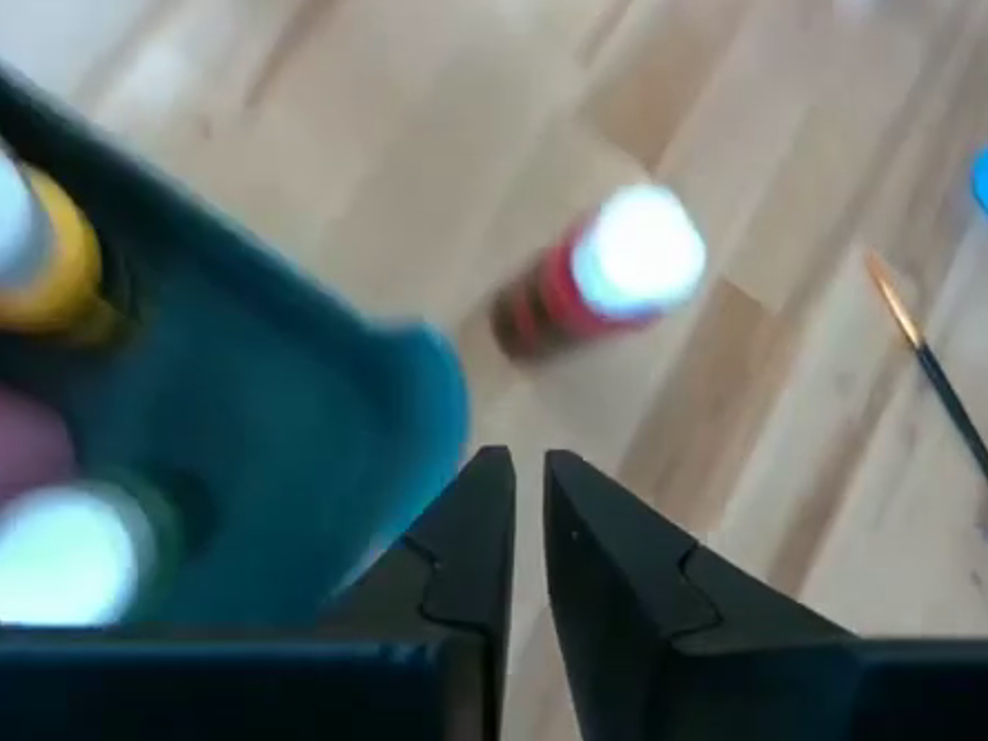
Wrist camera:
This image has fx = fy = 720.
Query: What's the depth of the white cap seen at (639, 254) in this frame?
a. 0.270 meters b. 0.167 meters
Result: b. 0.167 meters
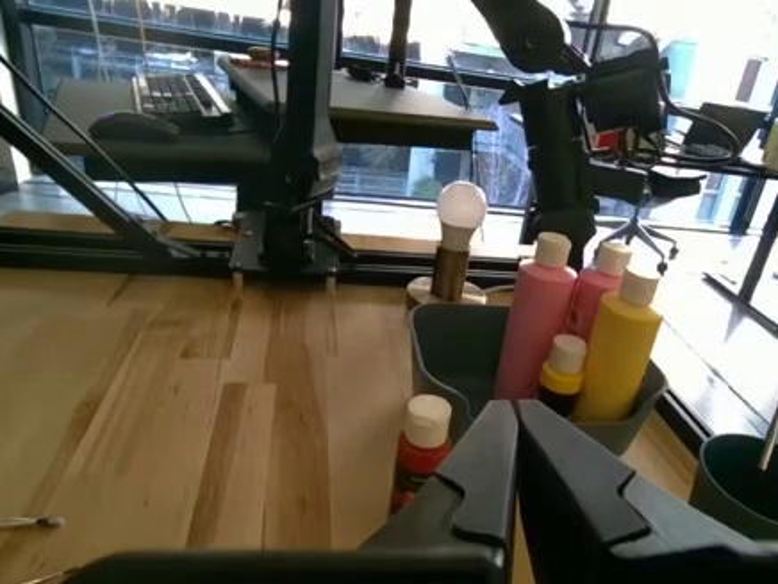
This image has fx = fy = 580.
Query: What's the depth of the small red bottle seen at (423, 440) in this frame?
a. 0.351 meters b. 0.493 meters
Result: a. 0.351 meters
